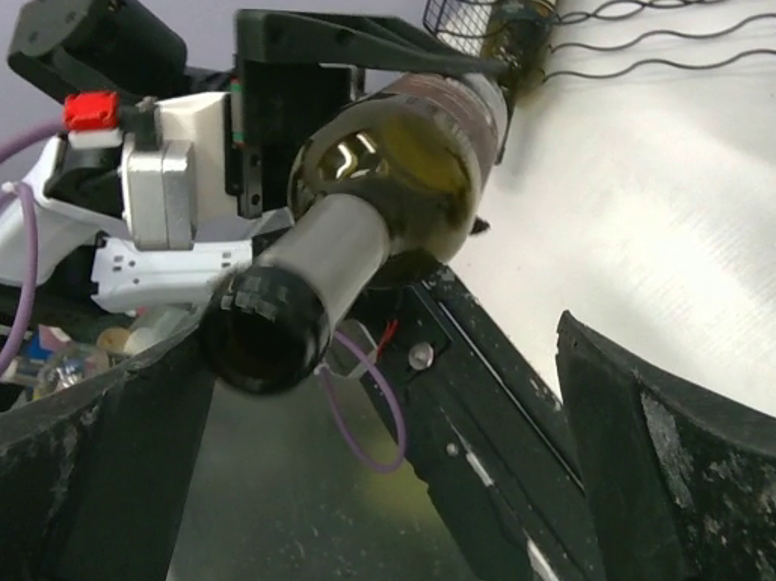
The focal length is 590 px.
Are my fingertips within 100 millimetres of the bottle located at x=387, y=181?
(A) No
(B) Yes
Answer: B
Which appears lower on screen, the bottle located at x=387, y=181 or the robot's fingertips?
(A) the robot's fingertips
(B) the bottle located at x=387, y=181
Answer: A
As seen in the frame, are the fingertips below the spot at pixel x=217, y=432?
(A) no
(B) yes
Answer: A
